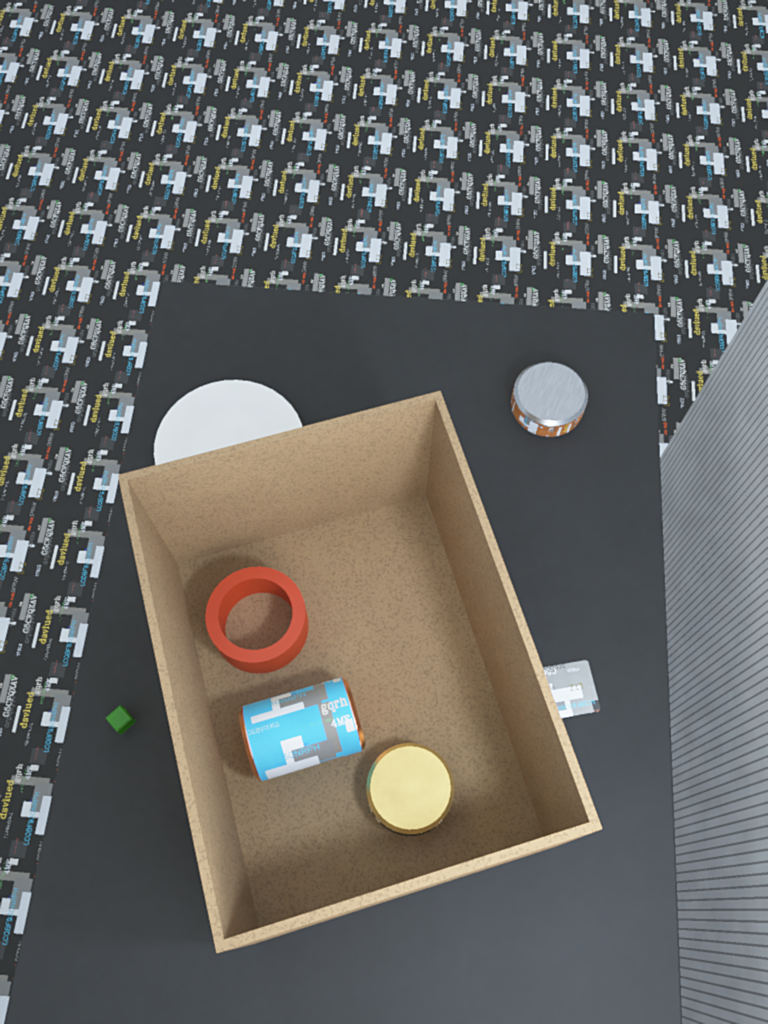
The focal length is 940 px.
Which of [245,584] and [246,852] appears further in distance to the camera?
[245,584]

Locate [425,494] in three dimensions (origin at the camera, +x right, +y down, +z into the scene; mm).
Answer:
(47, -20, 1057)

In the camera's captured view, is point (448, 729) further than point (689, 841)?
No

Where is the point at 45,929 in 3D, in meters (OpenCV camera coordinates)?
(-0.320, 0.395, 0.888)

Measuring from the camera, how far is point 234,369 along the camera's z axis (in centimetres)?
112.9

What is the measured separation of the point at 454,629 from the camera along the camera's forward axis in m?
1.00

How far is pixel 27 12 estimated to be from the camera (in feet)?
8.30

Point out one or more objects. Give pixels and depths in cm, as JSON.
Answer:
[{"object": "can", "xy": [301, 729], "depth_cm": 88.6}]

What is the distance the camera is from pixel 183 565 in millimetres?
1028

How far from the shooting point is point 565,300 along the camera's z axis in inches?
85.11

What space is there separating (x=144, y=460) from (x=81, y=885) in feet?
1.49

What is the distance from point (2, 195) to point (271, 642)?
177.4 cm

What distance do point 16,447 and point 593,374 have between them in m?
1.37

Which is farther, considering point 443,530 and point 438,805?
point 443,530

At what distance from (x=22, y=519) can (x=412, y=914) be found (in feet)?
4.47

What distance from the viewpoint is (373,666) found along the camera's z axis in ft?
3.23

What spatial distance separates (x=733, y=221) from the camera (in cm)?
225.0

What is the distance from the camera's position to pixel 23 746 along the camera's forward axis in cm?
176.8
